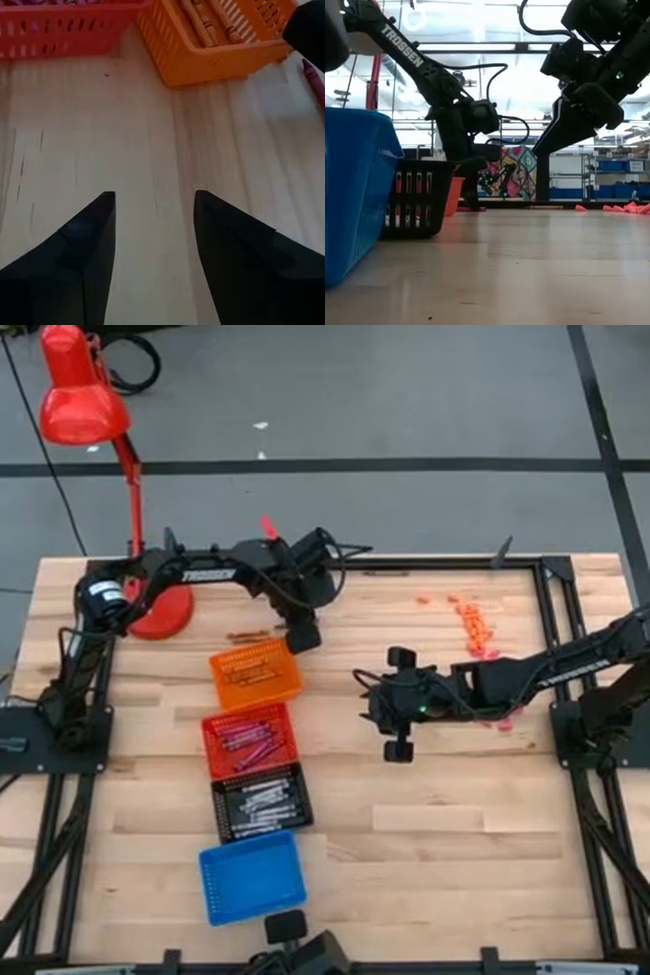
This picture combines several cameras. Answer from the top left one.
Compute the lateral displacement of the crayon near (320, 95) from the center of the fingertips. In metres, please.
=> Right 0.164 m
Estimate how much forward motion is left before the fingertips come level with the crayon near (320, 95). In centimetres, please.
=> 18.7 cm
